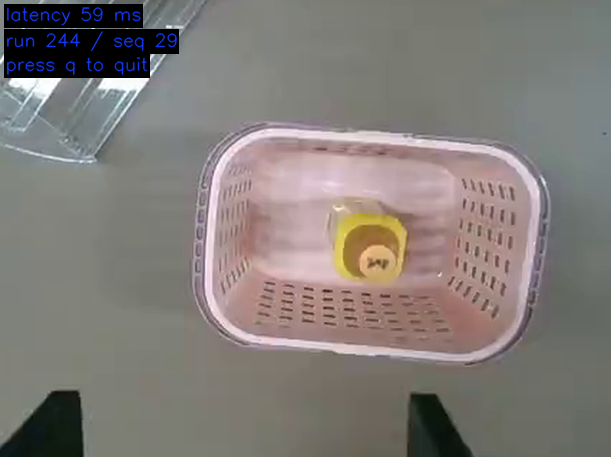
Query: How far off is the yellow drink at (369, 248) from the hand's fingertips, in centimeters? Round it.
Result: 29 centimeters
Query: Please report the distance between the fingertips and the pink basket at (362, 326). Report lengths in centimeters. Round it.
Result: 41 centimeters
